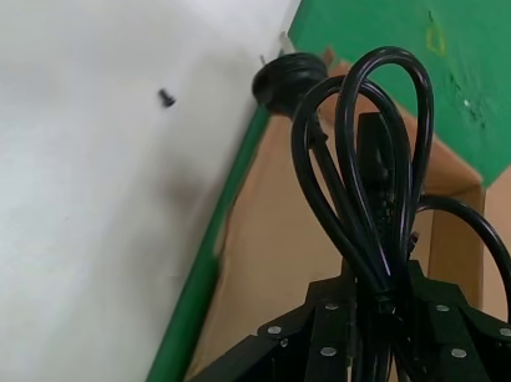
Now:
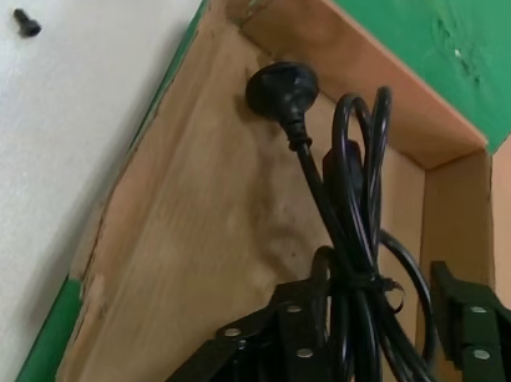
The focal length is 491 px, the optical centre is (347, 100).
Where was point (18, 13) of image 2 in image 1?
[161, 91]
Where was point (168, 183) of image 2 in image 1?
[253, 203]
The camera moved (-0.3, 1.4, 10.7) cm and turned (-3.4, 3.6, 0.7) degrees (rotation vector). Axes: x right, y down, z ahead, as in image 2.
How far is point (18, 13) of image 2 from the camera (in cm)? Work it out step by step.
Same point in image 1: (161, 91)
Lens distortion: too large to triangulate
Depth ~ 20.1 cm
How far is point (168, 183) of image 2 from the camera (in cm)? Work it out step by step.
Same point in image 1: (253, 203)
Lens distortion: small
Without the rotation = (253, 203) rotated by (3.4, -3.6, -0.7) degrees = (223, 175)
Parallax in x = 223 - 168 = 55 px
Pixels from centre = 223 - 347 = -124 px
Depth = (focal length * move right - pixels from centre * move ahead) / parallax = (491 * (-0.3) - (-124) * 10.7) / 55 = (-147.3 - (-1326.8)) / 55 = 1179.5 / 55 = 21.4 cm
